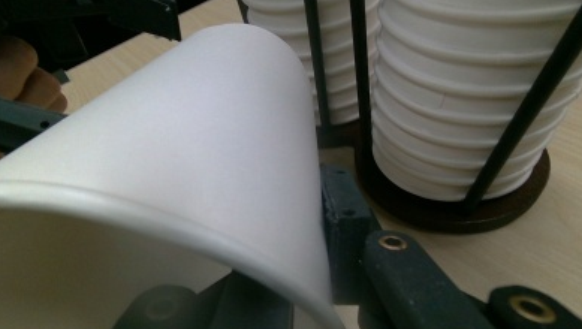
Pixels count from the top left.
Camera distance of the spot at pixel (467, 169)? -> Looks like 15.2 cm.
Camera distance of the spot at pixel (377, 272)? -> Looks like 6.3 cm.
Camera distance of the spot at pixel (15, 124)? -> Looks like 11.1 cm.
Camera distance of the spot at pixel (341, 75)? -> Looks like 20.2 cm.
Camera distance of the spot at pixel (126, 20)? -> Looks like 17.2 cm.
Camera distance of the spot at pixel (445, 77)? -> Looks like 12.5 cm.
